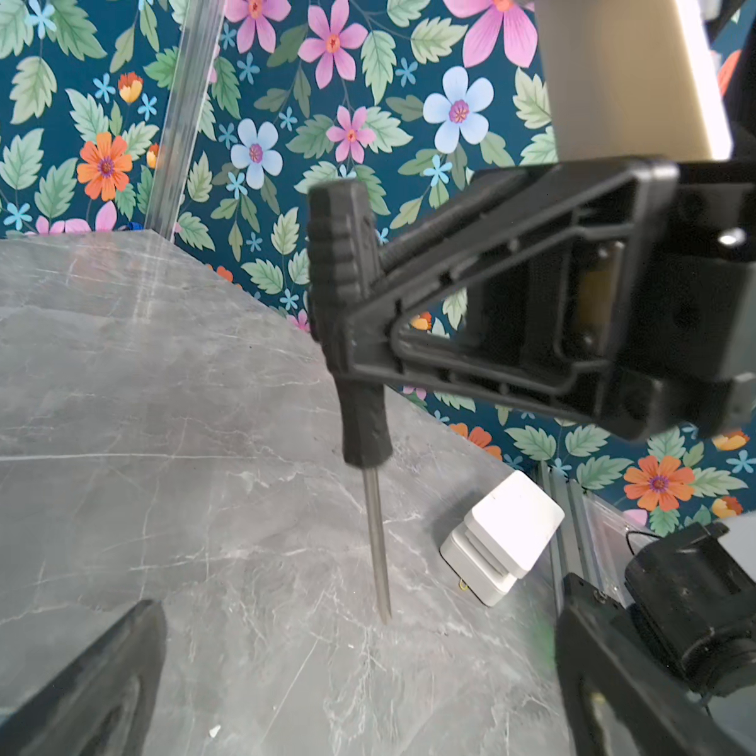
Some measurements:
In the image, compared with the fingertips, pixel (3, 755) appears lower.
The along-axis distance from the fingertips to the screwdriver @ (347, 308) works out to 1.6 inches.
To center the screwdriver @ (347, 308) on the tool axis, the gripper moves 0.1 inches left and 2.2 inches up.
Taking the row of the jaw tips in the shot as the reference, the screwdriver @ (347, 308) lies above it.
